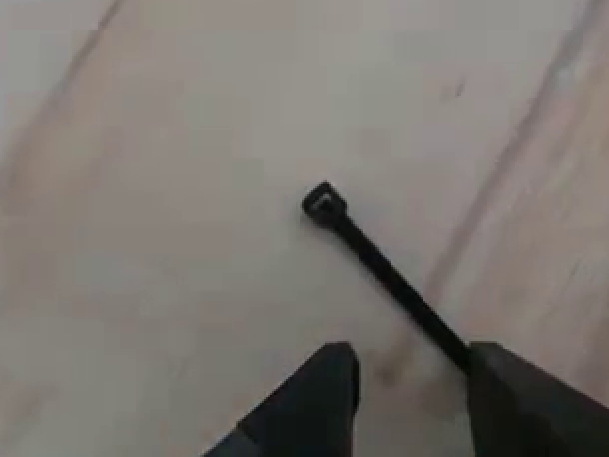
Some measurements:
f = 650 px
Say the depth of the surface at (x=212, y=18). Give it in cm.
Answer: 12.1 cm
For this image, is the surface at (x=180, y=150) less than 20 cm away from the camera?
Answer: Yes
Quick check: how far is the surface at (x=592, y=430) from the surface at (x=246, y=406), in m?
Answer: 0.057 m
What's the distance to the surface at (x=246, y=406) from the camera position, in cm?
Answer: 10.7 cm
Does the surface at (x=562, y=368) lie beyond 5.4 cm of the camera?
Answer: Yes
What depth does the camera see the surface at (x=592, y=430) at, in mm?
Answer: 69 mm
